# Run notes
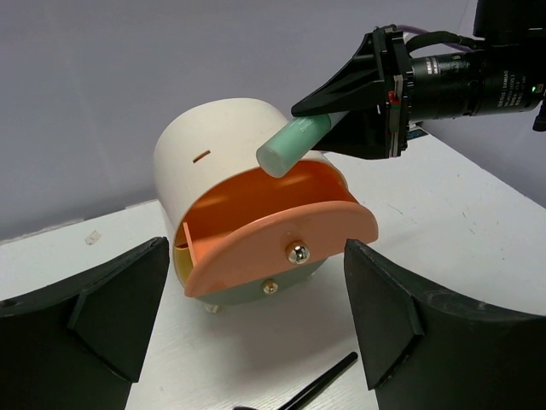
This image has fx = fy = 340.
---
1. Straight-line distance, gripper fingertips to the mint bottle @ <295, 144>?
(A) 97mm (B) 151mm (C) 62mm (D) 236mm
(B) 151mm
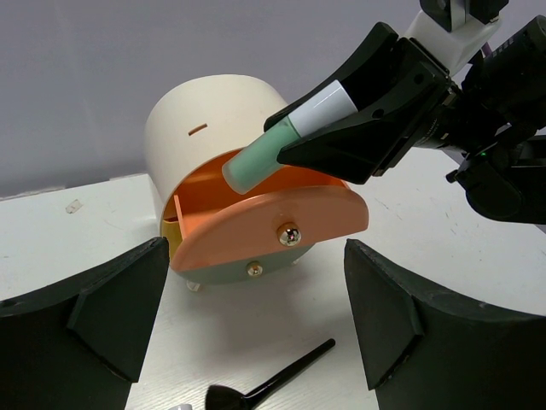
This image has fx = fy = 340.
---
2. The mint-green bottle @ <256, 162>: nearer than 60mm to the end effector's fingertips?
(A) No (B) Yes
(A) No
